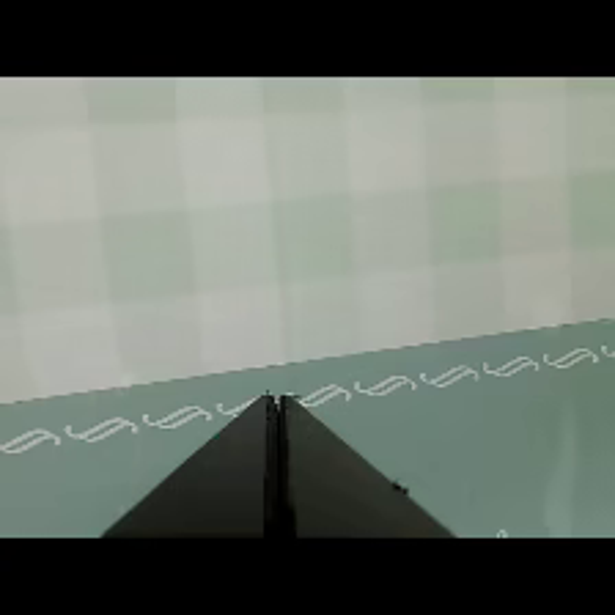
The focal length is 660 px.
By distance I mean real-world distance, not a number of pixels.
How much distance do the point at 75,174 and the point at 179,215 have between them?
4.9cm

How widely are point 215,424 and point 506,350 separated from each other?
0.16 m

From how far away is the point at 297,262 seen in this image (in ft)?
1.06

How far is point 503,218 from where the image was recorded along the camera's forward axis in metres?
0.34

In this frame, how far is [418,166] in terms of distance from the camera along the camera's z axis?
33.1 centimetres

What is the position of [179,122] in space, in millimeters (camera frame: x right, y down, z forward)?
(-49, -90, 303)

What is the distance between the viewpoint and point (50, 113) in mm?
290

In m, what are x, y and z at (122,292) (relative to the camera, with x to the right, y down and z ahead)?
(-0.076, -0.012, 0.307)

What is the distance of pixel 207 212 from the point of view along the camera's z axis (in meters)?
0.31

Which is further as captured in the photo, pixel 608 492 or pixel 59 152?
pixel 608 492

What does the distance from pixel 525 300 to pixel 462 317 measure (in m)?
0.04

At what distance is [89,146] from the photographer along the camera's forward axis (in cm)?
29.6

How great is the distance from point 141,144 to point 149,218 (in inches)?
1.32

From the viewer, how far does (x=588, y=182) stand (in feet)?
1.16

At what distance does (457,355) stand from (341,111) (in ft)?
0.46

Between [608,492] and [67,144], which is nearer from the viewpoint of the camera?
[67,144]

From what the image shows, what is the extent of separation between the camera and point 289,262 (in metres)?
0.32

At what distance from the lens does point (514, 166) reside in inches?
13.47

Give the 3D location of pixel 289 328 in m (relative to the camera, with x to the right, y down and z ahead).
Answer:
(0.002, 0.005, 0.327)

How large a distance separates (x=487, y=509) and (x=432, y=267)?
138mm
